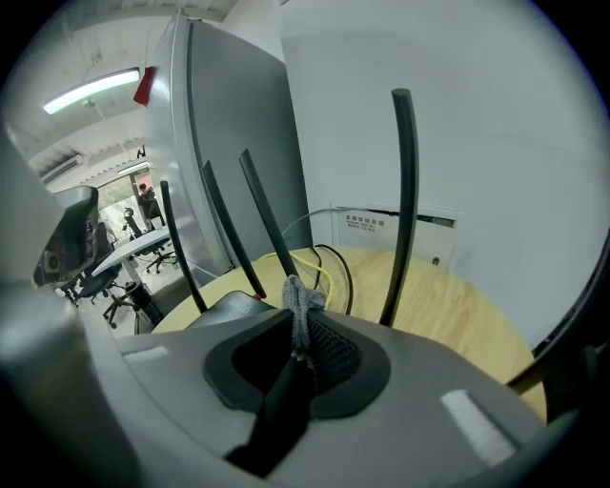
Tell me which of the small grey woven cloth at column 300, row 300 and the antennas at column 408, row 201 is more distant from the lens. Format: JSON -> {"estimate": "small grey woven cloth"}
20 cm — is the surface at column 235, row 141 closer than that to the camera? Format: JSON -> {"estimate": false}
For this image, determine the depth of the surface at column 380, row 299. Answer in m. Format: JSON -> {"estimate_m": 0.182}
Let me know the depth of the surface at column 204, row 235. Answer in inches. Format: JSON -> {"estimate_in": 11.5}
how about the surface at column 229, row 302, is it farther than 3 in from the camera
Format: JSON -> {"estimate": true}
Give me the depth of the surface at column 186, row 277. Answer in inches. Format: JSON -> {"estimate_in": 5.7}
